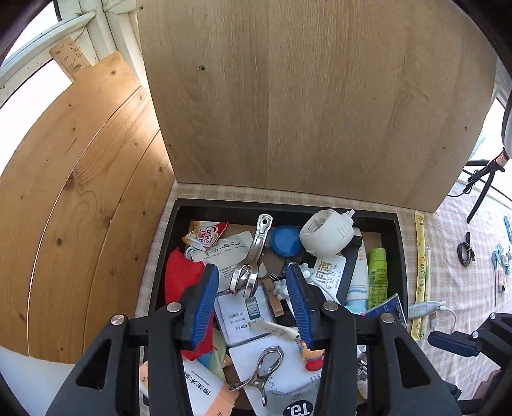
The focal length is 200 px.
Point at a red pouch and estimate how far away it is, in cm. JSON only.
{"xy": [182, 275], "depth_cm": 18.5}
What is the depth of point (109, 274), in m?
0.22
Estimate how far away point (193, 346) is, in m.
0.06
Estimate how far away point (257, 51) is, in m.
0.17
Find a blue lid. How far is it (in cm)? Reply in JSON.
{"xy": [285, 240], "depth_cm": 27.9}
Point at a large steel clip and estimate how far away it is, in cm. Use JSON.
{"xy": [253, 256], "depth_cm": 22.4}
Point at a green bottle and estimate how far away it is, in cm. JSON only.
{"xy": [378, 275], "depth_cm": 23.8}
